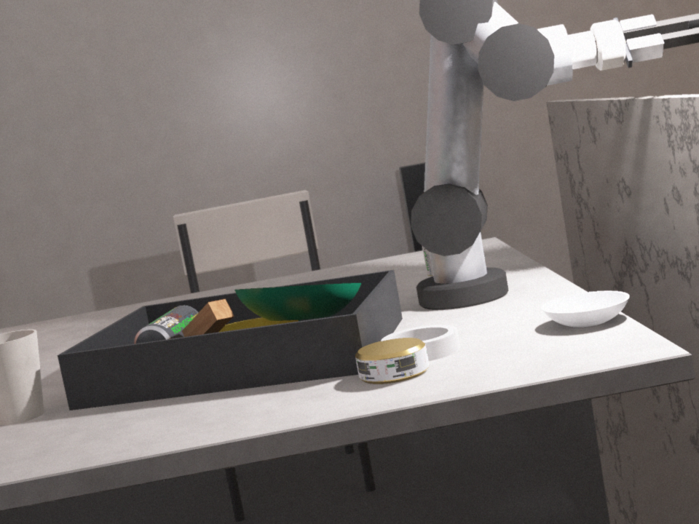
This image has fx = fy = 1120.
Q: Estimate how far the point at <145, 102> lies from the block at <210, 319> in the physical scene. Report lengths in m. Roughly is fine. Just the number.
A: 3.2
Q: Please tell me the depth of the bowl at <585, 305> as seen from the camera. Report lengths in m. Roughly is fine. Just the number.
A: 1.5
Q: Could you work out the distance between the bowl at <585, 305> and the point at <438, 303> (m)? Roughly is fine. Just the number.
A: 0.3
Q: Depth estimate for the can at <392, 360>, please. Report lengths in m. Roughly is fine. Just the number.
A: 1.3
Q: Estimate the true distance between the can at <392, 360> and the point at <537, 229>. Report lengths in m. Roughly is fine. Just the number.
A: 3.6
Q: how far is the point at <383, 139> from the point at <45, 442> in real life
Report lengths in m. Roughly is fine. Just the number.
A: 3.4
